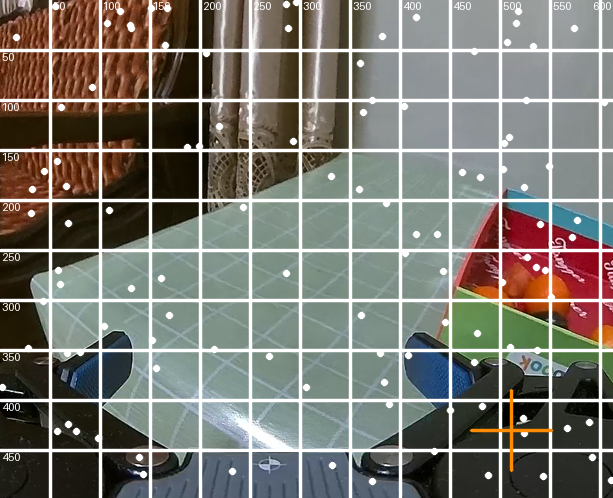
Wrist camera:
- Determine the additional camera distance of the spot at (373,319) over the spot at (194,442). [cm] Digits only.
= 8.5
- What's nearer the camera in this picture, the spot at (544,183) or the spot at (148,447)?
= spot at (148,447)
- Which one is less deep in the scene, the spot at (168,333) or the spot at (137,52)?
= spot at (168,333)
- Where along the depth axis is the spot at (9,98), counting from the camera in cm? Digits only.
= 106.0
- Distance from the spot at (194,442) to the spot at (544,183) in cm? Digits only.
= 59.8
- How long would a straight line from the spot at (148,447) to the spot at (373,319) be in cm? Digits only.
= 22.4
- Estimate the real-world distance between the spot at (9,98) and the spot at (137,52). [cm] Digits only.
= 75.9
